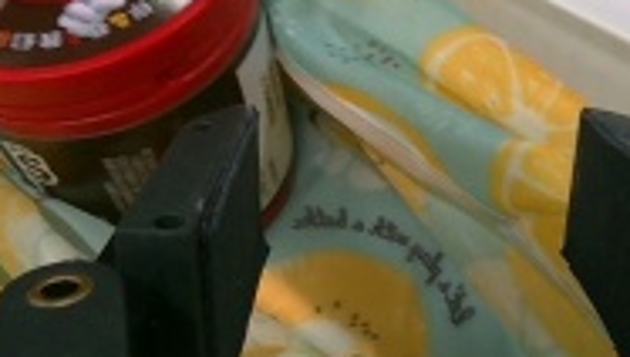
Please tell me the depth of the spot at pixel (399, 281) as seen from the camera.
1) 17.1cm
2) 4.3cm
3) 34.1cm
4) 8.5cm
1
the camera and the spot at pixel (284, 257) less than 40cm apart?
1) Yes
2) No
1
how far away is the spot at pixel (139, 38) from the camera in this shot
1) 12.3cm
2) 4.3cm
3) 7.3cm
1
how far away is the spot at pixel (399, 281) from the spot at pixel (520, 338)
Answer in cm.
3.2cm
Which is more close to camera, the spot at pixel (230, 102) or the spot at pixel (237, 247)?
1) the spot at pixel (230, 102)
2) the spot at pixel (237, 247)
2
What's the range from the camera to the spot at pixel (520, 338)?
1) 7.9cm
2) 14.9cm
3) 28.2cm
2
